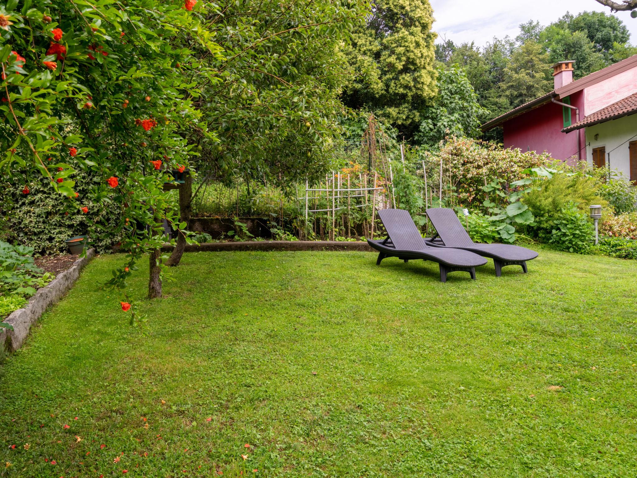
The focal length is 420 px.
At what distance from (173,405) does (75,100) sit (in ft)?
6.28

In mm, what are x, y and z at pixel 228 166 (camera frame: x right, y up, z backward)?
(-881, 705, -4109)

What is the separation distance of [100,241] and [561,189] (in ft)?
28.9

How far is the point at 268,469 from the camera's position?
6.97 feet

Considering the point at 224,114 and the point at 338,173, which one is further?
the point at 338,173

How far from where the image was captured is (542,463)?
83.7 inches

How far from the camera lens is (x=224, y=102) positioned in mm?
3777

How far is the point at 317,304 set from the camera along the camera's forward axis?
467 cm

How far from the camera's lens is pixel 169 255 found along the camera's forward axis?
23.7 ft

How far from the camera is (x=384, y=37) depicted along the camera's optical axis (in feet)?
55.7

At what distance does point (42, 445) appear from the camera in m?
2.29

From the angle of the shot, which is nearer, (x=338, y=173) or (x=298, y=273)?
(x=298, y=273)

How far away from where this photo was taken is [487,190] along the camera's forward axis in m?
9.41

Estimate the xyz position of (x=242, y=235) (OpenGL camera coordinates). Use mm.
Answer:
(-1500, 64, -8312)

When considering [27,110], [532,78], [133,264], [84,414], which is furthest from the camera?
[532,78]

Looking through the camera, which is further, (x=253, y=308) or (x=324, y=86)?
(x=324, y=86)

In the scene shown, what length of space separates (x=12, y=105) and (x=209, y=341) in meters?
2.79

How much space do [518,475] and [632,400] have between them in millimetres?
1176

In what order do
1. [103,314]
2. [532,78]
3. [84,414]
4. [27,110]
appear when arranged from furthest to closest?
[532,78] → [103,314] → [84,414] → [27,110]

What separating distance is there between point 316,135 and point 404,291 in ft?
7.05

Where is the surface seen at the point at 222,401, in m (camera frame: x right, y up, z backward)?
(-0.62, -1.05, -2.72)

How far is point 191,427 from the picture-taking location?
2.46 meters

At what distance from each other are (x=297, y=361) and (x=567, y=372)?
197 cm
